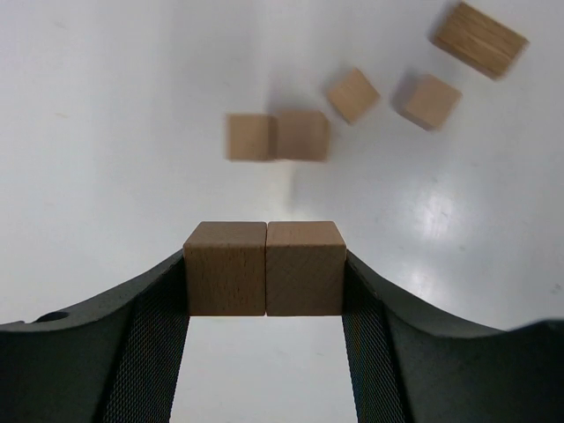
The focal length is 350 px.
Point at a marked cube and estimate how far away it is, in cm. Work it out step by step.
Location: (353, 96)
Opposite edges: (337, 109), (369, 82)
Size in the image = sqrt((369 - 337)**2 + (109 - 82)**2) = 42 px
Real size ~ 3.0 cm
Depth = focal length * real size / size in the image = 350 * 3.0 / 42 = 25.0 cm
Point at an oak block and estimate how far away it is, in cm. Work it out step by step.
Location: (471, 35)
Opposite edges: (445, 21), (513, 61)
Size in the image = sqrt((513 - 445)**2 + (61 - 21)**2) = 79 px
Real size ~ 5.9 cm
Depth = focal length * real size / size in the image = 350 * 5.9 / 79 = 26.1 cm
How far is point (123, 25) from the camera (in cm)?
31.2
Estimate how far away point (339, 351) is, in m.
0.332
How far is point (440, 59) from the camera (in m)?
0.273
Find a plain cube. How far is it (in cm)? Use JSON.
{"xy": [306, 251], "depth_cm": 12.6}
